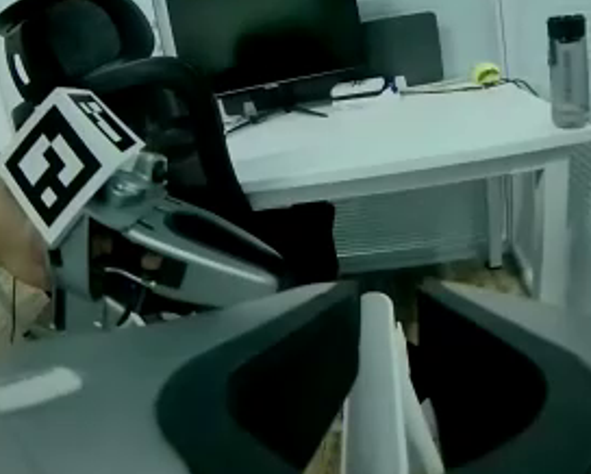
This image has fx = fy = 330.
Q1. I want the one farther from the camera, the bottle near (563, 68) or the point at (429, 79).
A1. The point at (429, 79)

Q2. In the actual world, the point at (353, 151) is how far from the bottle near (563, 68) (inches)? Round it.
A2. 17 in

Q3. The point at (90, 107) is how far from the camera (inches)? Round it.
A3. 9 in

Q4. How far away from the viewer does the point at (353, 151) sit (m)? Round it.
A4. 0.63 m

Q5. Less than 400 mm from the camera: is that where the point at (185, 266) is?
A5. Yes

